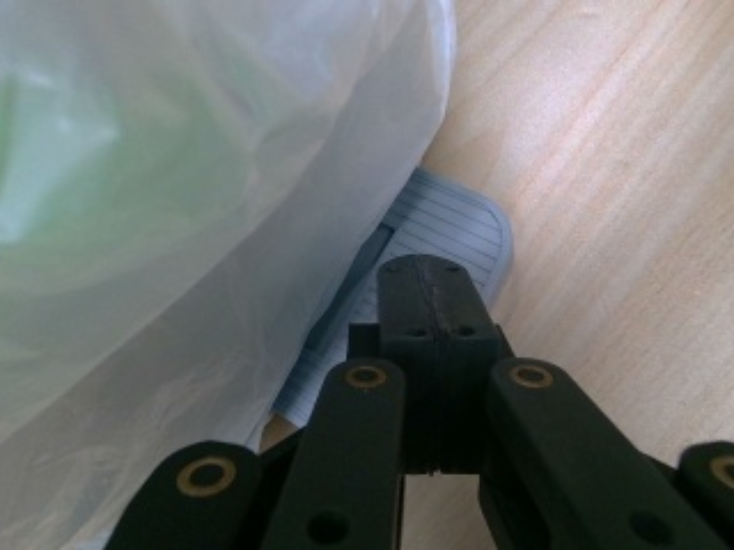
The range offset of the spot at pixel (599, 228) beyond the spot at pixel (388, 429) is 2 inches.
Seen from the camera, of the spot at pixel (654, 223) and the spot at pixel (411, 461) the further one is the spot at pixel (654, 223).
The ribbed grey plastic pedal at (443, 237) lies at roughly 5 inches from the camera.
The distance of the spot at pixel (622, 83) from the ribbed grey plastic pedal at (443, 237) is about 2 inches.
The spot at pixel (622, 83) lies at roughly 5 inches from the camera.
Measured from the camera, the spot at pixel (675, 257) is 4 inches away.
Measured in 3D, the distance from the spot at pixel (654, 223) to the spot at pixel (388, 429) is 3 inches.
